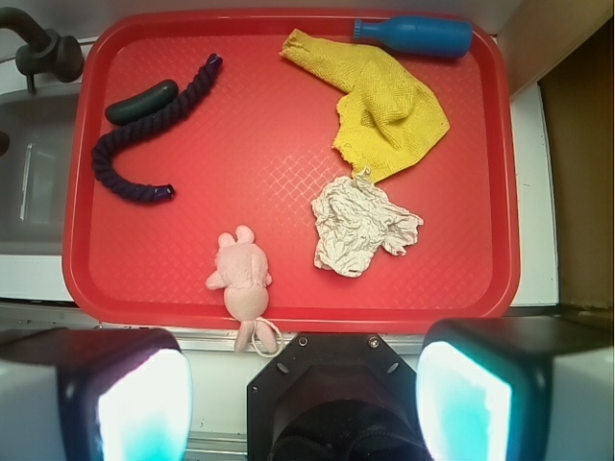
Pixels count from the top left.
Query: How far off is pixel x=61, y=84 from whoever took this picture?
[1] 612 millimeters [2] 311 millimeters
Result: [2] 311 millimeters
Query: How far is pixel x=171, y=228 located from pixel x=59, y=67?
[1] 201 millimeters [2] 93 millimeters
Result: [1] 201 millimeters
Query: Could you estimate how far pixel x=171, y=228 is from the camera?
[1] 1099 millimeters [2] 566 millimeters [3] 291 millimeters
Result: [3] 291 millimeters
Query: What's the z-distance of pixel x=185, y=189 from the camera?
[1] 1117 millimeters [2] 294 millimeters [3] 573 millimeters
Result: [2] 294 millimeters
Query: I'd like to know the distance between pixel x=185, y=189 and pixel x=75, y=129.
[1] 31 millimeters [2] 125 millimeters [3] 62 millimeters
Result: [2] 125 millimeters
